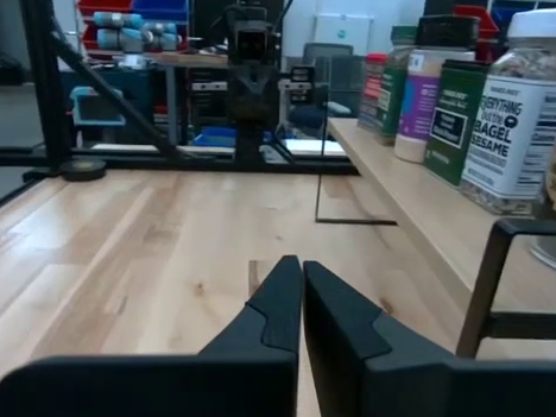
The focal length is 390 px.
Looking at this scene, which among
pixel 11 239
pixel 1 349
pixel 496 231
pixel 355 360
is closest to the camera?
pixel 355 360

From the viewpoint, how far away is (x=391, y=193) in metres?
0.257

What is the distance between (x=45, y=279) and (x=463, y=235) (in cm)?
39.1

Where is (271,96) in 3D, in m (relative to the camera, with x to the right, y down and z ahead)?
(-0.010, -0.158, 0.546)

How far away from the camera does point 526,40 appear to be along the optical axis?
20.6cm

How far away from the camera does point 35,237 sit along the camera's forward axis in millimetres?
473

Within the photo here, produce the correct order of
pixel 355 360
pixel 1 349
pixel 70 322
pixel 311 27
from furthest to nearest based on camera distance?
pixel 311 27, pixel 70 322, pixel 1 349, pixel 355 360

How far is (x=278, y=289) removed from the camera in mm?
84

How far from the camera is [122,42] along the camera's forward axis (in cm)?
243.9

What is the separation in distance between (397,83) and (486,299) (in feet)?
0.854

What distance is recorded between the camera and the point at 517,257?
0.184 m

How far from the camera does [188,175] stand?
2.360 ft

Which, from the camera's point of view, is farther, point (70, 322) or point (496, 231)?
point (70, 322)

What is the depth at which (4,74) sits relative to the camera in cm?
74.5

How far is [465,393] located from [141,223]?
52.6 centimetres

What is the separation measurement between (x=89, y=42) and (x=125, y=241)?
7.301 feet

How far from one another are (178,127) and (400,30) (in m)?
2.530

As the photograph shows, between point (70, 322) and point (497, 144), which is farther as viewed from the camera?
point (70, 322)

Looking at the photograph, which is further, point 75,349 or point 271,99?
point 271,99

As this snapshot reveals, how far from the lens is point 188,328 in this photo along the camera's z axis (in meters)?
0.338

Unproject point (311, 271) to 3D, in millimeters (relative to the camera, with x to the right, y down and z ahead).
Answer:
(8, 16, 96)

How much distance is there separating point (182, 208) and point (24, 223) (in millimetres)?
211

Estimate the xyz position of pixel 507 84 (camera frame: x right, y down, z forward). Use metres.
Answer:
(0.125, -0.067, 0.213)
